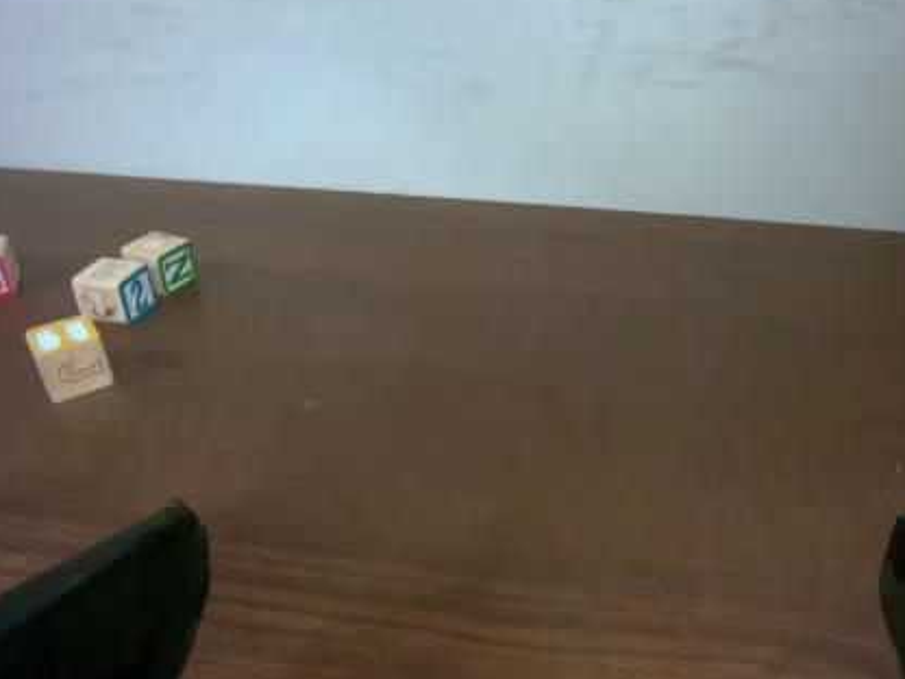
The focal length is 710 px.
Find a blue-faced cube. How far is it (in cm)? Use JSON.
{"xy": [116, 299], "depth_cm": 42.0}
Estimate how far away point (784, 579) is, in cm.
29.3
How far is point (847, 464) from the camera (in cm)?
35.7
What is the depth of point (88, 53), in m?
0.583
